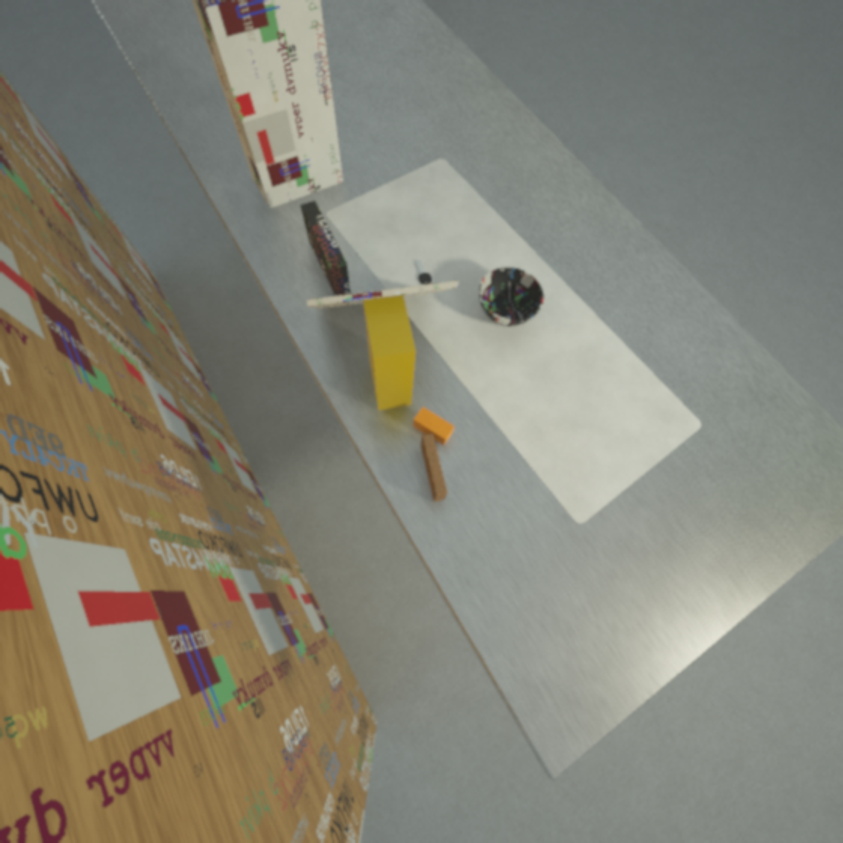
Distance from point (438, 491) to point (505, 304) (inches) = 11.6
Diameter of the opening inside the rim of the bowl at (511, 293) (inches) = 3.2
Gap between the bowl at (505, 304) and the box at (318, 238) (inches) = 6.8
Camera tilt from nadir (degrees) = 22
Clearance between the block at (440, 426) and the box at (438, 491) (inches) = 0.3
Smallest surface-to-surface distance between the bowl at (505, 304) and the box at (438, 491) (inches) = 7.1
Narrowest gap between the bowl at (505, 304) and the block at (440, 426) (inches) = 6.0
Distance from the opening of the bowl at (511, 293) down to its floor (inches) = 1.5
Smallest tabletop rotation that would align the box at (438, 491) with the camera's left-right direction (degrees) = 77
